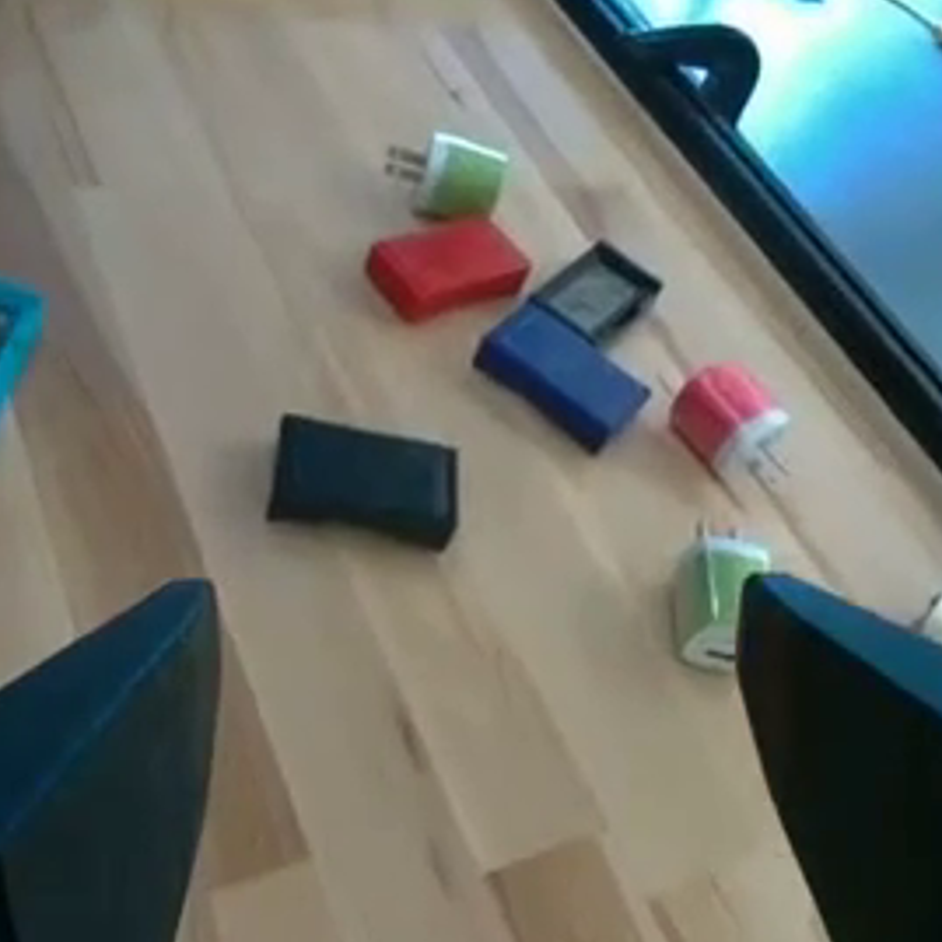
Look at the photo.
Camera-to-small blue block seen at <537, 355> range? Answer in a sentence. Answer: The picture puts the small blue block seen at <537, 355> at a depth of 44 centimeters.
Please tell me how long the small blue block seen at <537, 355> is. Answer in a sentence. Answer: The actual length of the small blue block seen at <537, 355> is close to 6 centimeters.
